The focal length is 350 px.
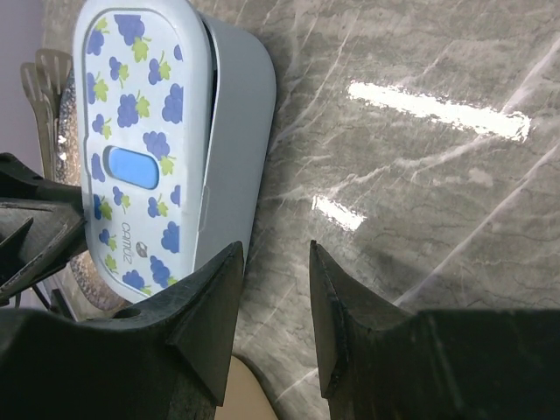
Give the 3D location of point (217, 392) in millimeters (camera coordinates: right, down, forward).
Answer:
(-20, 54, 100)

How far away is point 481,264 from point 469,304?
1.6 cm

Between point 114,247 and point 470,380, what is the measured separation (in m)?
0.233

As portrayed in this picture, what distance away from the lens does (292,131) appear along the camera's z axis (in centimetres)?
18.8

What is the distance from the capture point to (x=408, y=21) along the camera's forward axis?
0.139 meters

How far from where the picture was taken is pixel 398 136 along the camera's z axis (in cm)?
14.6

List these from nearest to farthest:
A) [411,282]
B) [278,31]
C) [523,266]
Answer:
[523,266]
[411,282]
[278,31]

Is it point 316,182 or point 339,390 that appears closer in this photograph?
point 339,390

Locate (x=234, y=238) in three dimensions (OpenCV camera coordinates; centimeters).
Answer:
(-3.0, 1.7, 19.8)

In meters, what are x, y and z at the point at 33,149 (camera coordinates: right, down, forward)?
(-0.476, -0.111, 0.640)

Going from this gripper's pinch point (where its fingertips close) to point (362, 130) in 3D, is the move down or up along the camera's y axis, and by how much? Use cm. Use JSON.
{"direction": "up", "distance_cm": 5.4}

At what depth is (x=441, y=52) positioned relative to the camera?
0.131 metres

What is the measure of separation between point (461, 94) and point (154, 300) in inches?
4.92

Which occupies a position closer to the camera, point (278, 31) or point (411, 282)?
point (411, 282)

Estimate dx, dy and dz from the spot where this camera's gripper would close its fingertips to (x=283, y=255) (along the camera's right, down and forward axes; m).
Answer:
(0.004, 0.008, 0.049)

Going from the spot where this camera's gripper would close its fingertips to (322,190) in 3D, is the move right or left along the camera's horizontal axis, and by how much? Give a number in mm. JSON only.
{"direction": "right", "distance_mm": 24}

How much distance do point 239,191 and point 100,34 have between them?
11.5cm

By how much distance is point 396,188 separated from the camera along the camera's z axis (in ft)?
0.485

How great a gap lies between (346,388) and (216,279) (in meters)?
0.050

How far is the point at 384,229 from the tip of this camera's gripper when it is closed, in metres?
0.050

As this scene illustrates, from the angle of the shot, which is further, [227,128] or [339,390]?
[227,128]

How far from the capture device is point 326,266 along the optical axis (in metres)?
0.111

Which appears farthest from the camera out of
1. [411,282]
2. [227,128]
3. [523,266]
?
[227,128]

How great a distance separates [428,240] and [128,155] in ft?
0.539

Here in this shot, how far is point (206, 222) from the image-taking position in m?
0.179

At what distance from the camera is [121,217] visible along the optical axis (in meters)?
0.213

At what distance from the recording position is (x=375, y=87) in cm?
15.1
